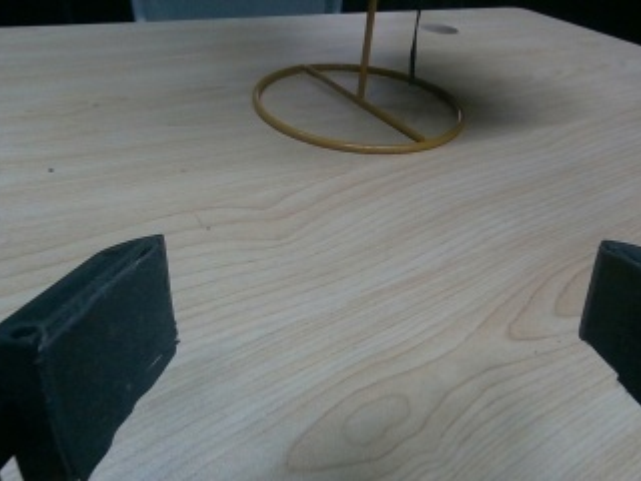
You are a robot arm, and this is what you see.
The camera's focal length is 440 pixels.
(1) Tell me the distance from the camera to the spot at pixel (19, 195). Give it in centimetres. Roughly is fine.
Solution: 22 centimetres
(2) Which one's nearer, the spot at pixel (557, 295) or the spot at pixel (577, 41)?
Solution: the spot at pixel (557, 295)
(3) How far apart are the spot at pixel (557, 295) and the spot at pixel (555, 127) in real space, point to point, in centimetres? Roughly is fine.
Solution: 20 centimetres
